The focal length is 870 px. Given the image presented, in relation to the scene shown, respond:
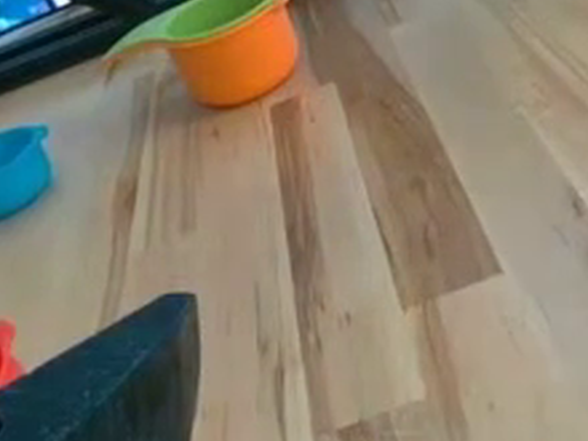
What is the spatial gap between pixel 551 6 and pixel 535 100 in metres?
0.107

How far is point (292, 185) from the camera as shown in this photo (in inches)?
18.21

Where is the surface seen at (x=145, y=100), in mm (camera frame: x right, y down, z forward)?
(-107, -88, 635)

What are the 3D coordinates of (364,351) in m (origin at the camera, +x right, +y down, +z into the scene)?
(0.029, 0.051, 0.343)

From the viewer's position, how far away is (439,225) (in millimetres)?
387

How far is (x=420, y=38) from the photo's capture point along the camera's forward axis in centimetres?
54.8

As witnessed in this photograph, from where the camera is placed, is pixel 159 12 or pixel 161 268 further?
pixel 159 12

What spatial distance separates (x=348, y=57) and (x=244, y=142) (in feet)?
0.326

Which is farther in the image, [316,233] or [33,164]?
[33,164]

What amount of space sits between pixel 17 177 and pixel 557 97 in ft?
1.080

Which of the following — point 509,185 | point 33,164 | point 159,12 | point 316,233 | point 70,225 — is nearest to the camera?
point 509,185

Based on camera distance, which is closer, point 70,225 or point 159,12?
point 70,225

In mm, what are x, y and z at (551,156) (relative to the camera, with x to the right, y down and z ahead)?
(121, -30, 397)

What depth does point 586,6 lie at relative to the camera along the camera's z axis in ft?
1.632

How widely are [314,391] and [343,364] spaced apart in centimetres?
1.5

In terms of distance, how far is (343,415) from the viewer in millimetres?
321

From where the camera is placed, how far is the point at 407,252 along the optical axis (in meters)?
0.381

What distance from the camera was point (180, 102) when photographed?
60.7 centimetres

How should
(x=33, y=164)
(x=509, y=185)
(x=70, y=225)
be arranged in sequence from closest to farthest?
(x=509, y=185), (x=70, y=225), (x=33, y=164)

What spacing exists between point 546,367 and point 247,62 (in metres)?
0.309

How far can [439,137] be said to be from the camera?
1.463 feet

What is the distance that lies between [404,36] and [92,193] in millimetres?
224

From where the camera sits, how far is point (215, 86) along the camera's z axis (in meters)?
0.556
